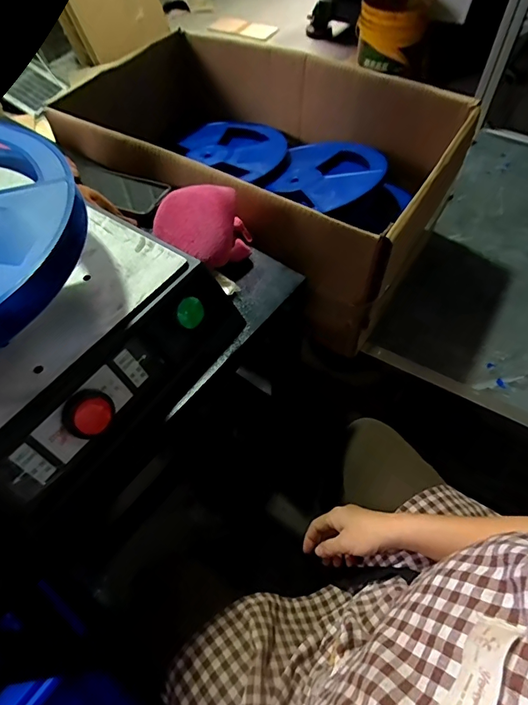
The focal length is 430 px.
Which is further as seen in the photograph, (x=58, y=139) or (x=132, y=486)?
(x=132, y=486)

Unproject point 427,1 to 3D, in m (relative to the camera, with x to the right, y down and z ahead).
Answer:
(0.792, -1.703, 2.070)

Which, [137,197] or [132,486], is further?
[132,486]

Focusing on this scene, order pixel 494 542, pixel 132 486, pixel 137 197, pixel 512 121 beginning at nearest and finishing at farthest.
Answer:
pixel 494 542
pixel 137 197
pixel 132 486
pixel 512 121

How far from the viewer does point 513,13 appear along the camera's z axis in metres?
1.428

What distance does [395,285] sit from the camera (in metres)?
0.798

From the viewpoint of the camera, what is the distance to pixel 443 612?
265 mm

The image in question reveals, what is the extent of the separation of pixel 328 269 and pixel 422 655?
0.449 m

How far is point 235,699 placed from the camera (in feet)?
1.412

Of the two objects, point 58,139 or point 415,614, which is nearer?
point 415,614

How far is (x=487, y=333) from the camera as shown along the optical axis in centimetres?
76.2

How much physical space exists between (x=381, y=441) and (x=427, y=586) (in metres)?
0.366

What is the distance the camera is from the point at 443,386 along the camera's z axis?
709 mm

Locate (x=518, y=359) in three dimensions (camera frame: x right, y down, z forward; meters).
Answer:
(0.438, 0.012, 0.734)

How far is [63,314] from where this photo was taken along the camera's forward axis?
0.409 meters

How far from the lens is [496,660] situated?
0.701 feet

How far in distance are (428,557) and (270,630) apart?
0.201 metres

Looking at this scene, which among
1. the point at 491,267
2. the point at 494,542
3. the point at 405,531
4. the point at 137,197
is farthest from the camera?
the point at 491,267

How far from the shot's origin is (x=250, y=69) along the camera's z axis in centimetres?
89.1

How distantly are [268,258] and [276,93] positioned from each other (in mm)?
531

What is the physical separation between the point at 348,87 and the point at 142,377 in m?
0.671

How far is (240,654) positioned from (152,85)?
3.362 ft

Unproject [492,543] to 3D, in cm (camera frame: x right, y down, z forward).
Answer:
(15.1, 12.7, 28.2)
